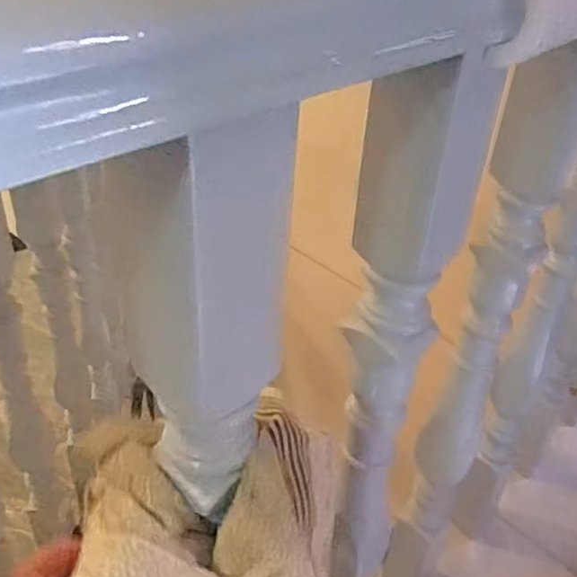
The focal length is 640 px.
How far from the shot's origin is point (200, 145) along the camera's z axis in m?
0.22

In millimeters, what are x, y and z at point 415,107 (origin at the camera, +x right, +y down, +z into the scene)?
(69, -98, 348)

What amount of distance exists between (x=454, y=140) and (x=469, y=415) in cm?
40.4

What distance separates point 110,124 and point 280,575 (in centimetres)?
24.4

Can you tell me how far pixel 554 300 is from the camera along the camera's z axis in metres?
0.74

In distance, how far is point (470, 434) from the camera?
695 mm

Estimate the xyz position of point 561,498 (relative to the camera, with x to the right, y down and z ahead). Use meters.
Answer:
(0.448, 0.344, 1.021)

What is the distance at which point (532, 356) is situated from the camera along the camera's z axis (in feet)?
2.59

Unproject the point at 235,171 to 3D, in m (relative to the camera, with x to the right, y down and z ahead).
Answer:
(-0.020, -0.044, 0.244)

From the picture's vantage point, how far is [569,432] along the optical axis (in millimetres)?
1130

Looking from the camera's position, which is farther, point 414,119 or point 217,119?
point 414,119

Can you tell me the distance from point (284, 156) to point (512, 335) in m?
0.61

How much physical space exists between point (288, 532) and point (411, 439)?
0.44 meters

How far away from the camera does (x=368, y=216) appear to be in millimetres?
409

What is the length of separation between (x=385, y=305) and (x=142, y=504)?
0.682 ft

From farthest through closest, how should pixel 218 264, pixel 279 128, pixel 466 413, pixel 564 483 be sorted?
pixel 564 483 > pixel 466 413 > pixel 218 264 > pixel 279 128

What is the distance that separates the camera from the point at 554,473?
41.25 inches

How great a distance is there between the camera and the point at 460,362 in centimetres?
63.9

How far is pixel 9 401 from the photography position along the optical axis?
1008mm

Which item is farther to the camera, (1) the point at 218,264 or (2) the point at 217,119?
(1) the point at 218,264

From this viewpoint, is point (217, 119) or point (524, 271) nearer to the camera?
point (217, 119)

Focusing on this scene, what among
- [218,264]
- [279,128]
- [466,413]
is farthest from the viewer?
[466,413]

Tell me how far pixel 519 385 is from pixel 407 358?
1.310 ft
